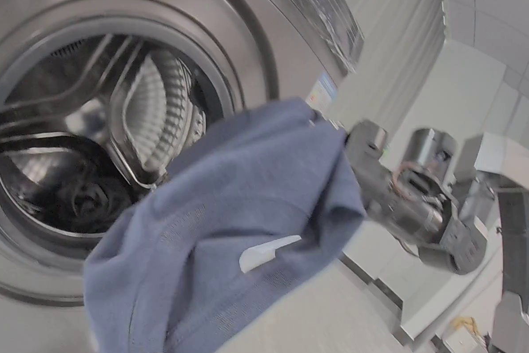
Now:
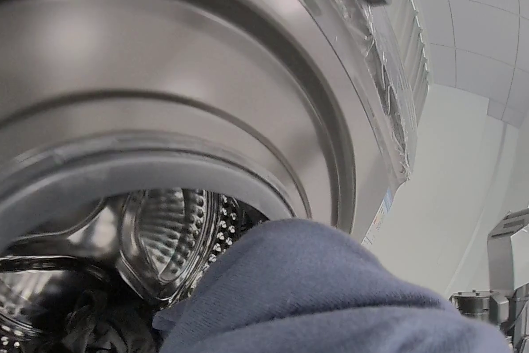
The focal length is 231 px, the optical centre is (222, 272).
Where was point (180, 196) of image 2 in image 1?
[163, 92]
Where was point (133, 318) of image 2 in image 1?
[116, 184]
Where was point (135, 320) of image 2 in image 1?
[117, 185]
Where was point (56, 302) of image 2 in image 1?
[55, 180]
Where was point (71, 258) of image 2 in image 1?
[71, 137]
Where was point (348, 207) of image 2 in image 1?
[270, 72]
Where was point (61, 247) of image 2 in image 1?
[62, 129]
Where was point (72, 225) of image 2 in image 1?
[72, 110]
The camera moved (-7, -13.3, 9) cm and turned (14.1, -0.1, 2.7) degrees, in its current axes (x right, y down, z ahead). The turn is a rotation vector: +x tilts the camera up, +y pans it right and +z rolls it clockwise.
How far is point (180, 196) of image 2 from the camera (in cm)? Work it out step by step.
In image 1: (163, 92)
Lens distortion: too large to triangulate
Depth ≈ 43.9 cm
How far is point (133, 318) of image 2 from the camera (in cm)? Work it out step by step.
In image 1: (116, 184)
Lens distortion: too large to triangulate
Depth ≈ 36.0 cm
